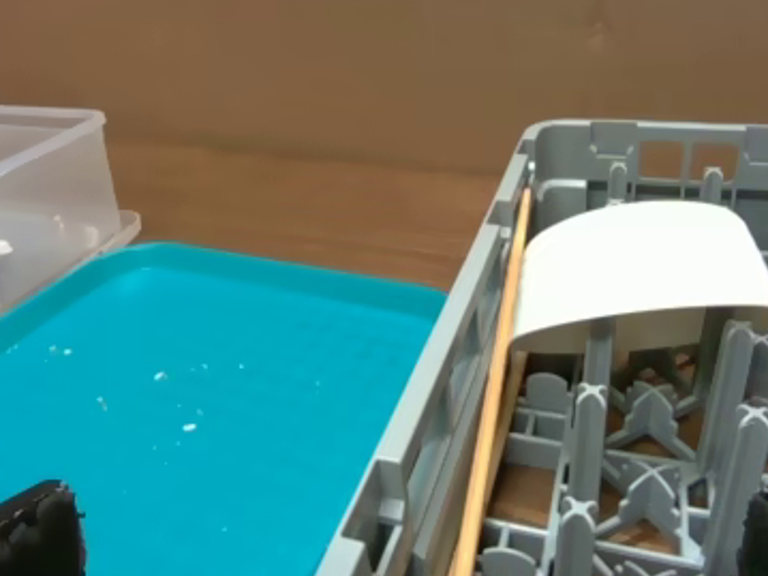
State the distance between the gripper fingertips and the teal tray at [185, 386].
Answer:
33.3 cm
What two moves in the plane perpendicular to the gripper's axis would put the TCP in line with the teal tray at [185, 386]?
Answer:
left: 13.1 cm, down: 15.8 cm
